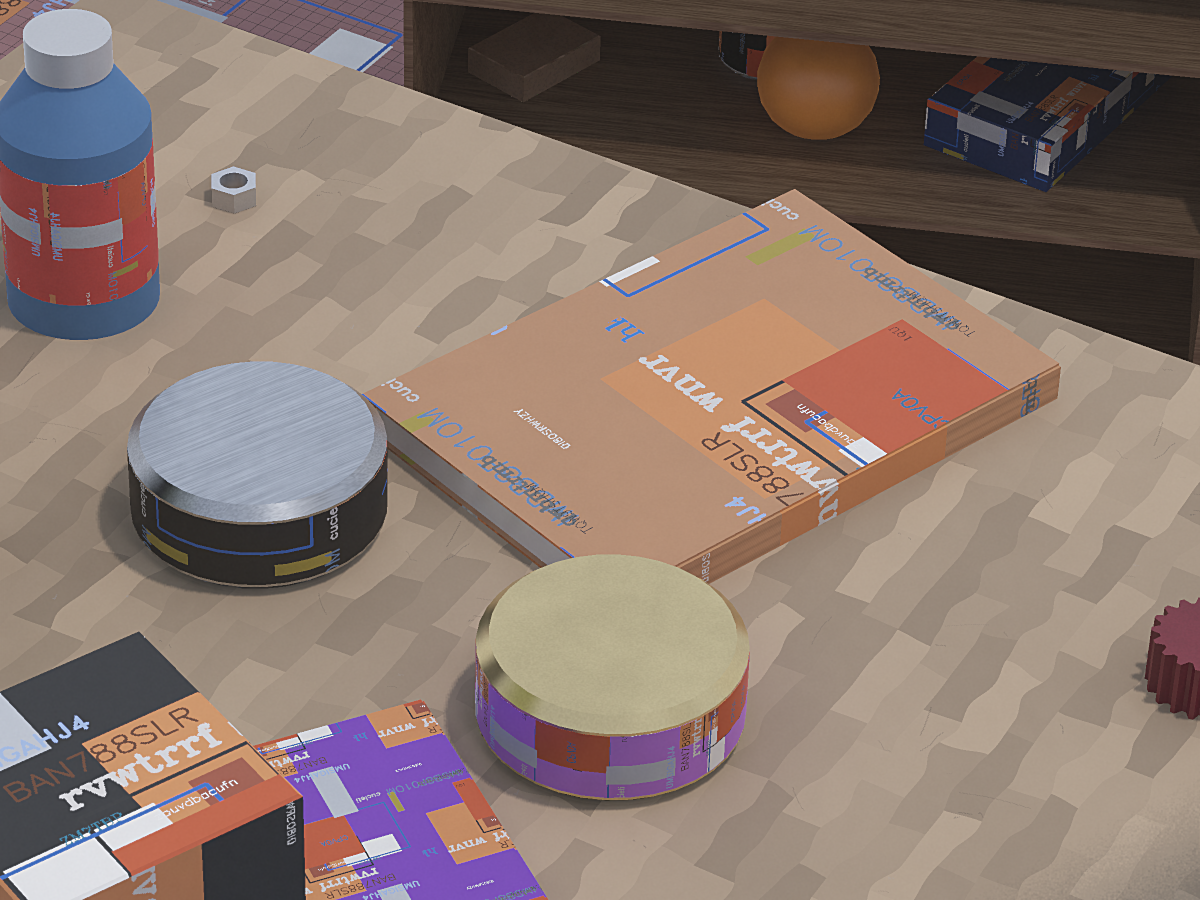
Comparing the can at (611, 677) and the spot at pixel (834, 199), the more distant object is the spot at pixel (834, 199).
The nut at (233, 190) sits 1.5 m from the camera.
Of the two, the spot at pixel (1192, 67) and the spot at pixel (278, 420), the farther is the spot at pixel (1192, 67).
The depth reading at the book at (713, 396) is 1.4 m.
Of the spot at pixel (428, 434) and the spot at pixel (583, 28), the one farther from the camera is the spot at pixel (583, 28).
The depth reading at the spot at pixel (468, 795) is 1.3 m.
